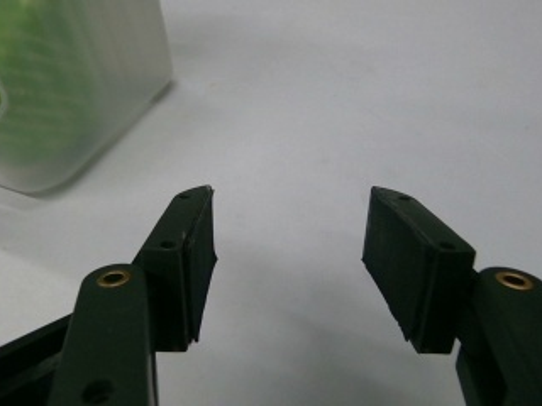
Tell me the distance from the viewpoint to the spot at 0,256. Reply in plain English.
Answer: Around 16.4 centimetres.
Estimate how far the spot at 522,54 lies from the spot at 463,367 in the physical scene. Reply in plain English.
Answer: 23.9 centimetres or so.
depth of the spot at 463,367
Reply in plain English.
Answer: It's roughly 7.0 centimetres from the lens.
Straight-line distance, the spot at 0,256 to the spot at 180,19? Reply in plain English.
Answer: About 25.9 centimetres.
Depth of the spot at 200,104 from the viewer? Reply in plain English.
Answer: I'd say 23.2 centimetres.
Compute the norm of the vector from the spot at 200,104 to the spot at 390,263. Reply in plain English.
Answer: Roughly 17.9 centimetres.
Check whether the distance from the camera to the spot at 390,263 is below 4.1 centimetres.
Answer: no
The spot at 288,252 or the spot at 180,19, which one's closer? Reply in plain English.
Answer: The spot at 288,252 is in front.
